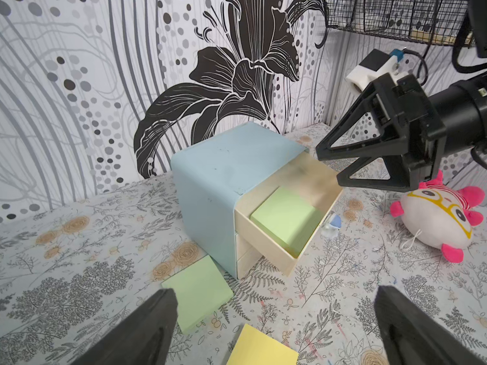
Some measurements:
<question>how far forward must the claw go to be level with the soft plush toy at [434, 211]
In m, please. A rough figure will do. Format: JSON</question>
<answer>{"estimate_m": 0.26}</answer>
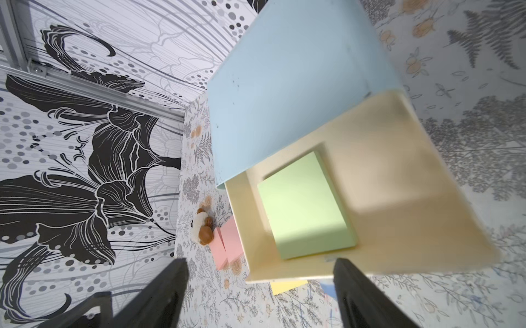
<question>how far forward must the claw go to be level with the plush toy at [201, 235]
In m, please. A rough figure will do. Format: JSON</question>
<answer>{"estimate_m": 0.28}</answer>
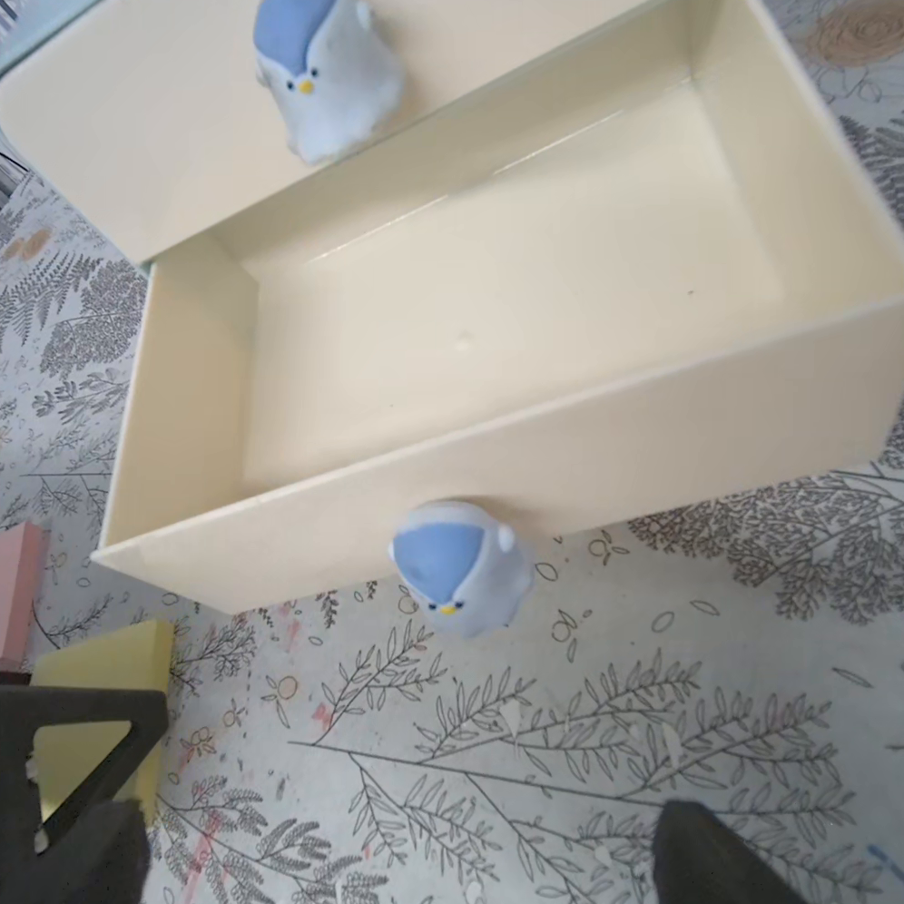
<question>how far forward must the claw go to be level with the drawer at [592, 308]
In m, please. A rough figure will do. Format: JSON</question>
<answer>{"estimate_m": 0.11}</answer>
